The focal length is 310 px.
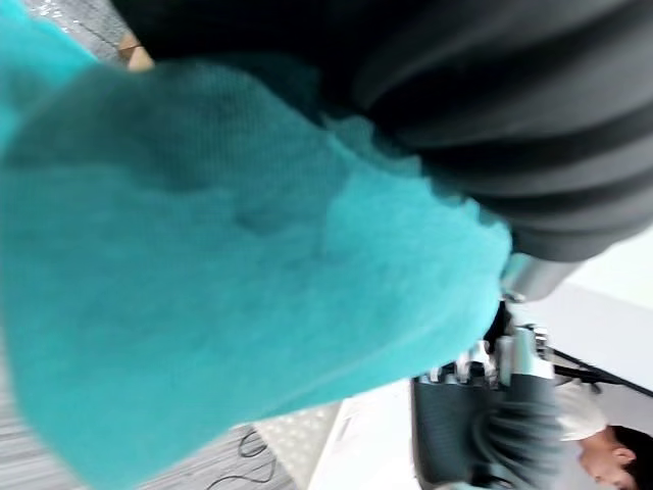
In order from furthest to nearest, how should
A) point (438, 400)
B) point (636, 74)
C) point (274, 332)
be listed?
1. point (438, 400)
2. point (274, 332)
3. point (636, 74)

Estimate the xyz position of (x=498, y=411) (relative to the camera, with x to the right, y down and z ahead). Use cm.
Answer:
(9.6, 9.2, 18.2)

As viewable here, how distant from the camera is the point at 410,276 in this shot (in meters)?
0.08

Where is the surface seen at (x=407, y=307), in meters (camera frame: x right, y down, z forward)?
(0.019, 0.014, 0.082)

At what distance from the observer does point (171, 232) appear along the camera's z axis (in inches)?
2.57

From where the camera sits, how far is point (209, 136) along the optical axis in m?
0.06

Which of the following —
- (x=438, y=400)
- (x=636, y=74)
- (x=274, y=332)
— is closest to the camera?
(x=636, y=74)

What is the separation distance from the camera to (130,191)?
6.4 centimetres

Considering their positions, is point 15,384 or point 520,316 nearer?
point 15,384

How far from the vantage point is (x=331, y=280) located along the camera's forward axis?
7.5 cm

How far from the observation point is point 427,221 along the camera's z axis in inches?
3.08

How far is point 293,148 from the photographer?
0.07 m

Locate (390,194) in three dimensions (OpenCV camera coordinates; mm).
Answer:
(13, -14, 72)

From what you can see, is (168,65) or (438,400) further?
(438,400)

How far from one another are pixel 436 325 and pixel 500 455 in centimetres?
14.3

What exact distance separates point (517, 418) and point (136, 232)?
0.677 ft

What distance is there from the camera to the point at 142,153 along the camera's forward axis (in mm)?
63

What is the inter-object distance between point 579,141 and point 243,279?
0.07 metres

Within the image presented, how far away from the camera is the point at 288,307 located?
0.245 ft

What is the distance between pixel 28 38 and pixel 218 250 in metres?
0.07

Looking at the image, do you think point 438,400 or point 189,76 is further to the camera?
point 438,400

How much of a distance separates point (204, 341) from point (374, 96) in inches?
2.59

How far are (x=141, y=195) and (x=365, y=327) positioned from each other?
5.9cm
